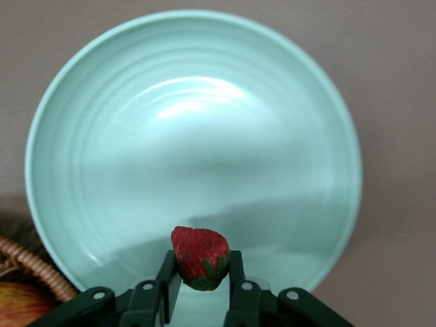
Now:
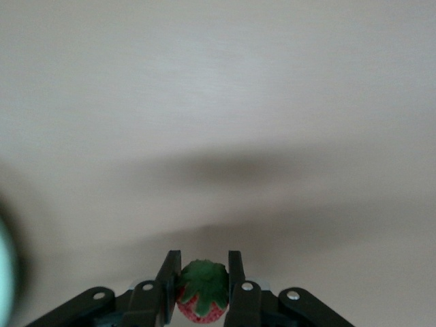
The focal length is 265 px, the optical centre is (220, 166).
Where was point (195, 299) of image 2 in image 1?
moved
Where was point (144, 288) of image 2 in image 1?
on the gripper
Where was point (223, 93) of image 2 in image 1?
out of view
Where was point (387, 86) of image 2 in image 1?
out of view
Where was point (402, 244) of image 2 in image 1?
out of view
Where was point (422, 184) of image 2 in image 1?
out of view
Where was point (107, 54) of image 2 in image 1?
out of view
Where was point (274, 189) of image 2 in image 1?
out of view
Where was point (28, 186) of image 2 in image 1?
[348, 65]
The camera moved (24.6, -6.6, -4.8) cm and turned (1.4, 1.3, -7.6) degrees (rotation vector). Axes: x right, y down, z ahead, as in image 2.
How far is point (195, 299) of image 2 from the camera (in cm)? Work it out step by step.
In image 1: it moved, so can't triangulate
Estimated depth: about 12.9 cm
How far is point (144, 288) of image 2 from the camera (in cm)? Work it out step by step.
In image 1: it moves with the camera, so can't triangulate
Estimated depth: about 11.6 cm
